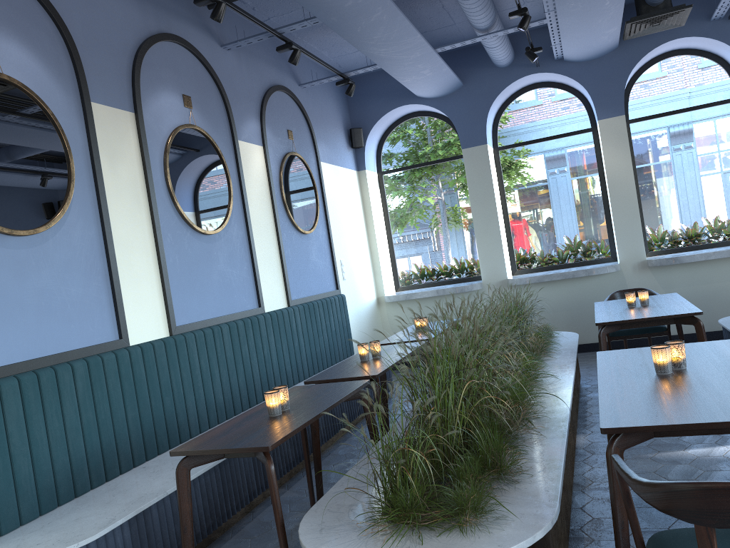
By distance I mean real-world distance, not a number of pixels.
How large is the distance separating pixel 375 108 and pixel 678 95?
367cm

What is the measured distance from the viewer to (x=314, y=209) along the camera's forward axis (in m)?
6.85

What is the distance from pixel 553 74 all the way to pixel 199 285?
5.14 m

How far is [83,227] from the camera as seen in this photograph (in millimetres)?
3701

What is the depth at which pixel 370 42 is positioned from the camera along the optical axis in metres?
5.65

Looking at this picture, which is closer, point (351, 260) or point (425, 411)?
point (425, 411)

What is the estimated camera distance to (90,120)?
151 inches

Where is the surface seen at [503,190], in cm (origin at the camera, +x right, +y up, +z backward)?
(181, 109, -824)

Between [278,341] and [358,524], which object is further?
[278,341]

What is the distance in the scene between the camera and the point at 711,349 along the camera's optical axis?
3.07 m

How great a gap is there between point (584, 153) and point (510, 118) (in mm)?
1036

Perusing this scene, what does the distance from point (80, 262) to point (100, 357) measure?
554 mm

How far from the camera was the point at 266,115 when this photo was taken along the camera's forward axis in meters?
6.11

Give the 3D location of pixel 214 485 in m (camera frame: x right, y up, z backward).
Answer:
(-0.85, -1.20, -3.60)

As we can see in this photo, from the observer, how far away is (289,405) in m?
3.21

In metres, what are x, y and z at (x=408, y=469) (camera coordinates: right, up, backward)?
(0.16, -0.70, -2.27)

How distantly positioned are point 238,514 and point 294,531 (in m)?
0.48

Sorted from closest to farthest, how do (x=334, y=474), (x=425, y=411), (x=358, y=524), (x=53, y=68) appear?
(x=358, y=524) → (x=425, y=411) → (x=53, y=68) → (x=334, y=474)

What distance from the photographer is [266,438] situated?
268 cm

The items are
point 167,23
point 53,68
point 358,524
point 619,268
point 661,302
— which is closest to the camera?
point 358,524

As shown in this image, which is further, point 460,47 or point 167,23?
point 460,47

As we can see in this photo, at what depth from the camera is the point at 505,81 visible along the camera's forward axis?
25.2ft

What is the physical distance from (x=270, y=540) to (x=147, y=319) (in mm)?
1601
